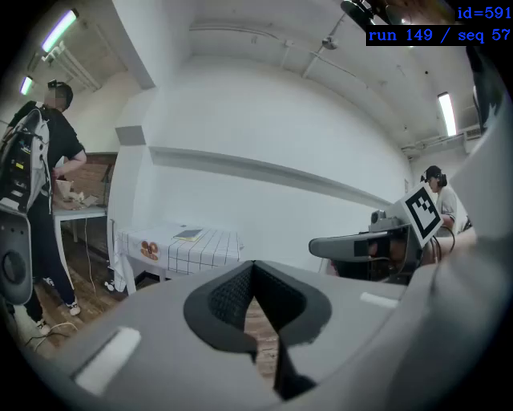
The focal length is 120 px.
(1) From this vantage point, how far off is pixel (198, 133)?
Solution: about 1007 millimeters
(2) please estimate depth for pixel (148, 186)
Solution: about 1034 millimeters
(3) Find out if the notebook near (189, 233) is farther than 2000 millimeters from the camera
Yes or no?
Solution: no
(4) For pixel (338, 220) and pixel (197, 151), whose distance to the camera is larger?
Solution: pixel (338, 220)
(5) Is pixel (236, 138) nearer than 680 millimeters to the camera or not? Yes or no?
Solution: no
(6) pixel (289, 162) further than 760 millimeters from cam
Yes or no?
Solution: yes
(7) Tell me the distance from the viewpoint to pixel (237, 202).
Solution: about 1239 millimeters
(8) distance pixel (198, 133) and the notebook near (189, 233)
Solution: about 925 millimeters
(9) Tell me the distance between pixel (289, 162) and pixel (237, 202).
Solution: about 666 millimeters
